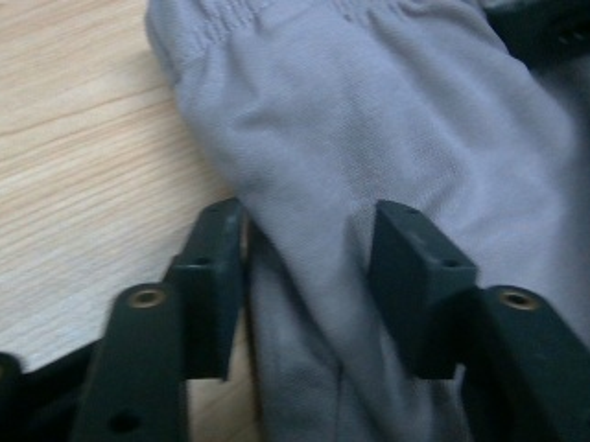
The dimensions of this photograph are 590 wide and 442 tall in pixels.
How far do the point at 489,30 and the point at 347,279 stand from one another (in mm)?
97

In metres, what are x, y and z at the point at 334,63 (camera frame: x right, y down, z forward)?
(0.012, -0.047, 0.120)

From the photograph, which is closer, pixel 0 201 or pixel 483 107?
pixel 0 201

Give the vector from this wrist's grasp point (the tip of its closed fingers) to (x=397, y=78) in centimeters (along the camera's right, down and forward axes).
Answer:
(2.9, -5.2, 1.5)

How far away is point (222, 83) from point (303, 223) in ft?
0.155

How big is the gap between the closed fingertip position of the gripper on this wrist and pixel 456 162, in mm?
48

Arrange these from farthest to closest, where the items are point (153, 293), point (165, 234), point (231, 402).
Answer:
point (165, 234) → point (231, 402) → point (153, 293)

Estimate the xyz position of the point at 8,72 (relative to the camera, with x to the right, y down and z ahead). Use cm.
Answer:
(-9.8, -5.1, 12.9)

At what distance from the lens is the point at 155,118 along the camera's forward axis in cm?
12.7

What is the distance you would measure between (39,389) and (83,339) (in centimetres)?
4.0

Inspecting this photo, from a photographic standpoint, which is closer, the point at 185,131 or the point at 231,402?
the point at 231,402

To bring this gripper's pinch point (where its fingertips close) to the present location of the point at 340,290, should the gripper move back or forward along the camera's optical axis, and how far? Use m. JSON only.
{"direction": "back", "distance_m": 0.020}

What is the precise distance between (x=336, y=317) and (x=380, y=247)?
18 millimetres

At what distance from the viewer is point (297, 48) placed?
0.121 metres

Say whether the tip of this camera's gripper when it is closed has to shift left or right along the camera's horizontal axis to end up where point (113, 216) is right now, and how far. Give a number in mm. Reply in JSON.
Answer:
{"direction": "left", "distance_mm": 55}

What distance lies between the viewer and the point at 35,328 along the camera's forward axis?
9.5 cm

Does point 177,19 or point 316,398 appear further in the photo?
point 177,19

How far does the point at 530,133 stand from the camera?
0.128 metres

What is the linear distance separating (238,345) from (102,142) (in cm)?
7.8

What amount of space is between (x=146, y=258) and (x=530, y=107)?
0.411 ft

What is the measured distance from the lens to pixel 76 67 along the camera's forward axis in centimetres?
13.3

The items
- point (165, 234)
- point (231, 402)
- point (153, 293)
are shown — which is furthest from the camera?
point (165, 234)

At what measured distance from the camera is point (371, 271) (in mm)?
94

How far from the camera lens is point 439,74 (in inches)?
5.29

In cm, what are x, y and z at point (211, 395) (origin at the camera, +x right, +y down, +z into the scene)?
(-2.0, 4.2, 9.5)

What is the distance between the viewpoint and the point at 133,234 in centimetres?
10.9

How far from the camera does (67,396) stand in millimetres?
60
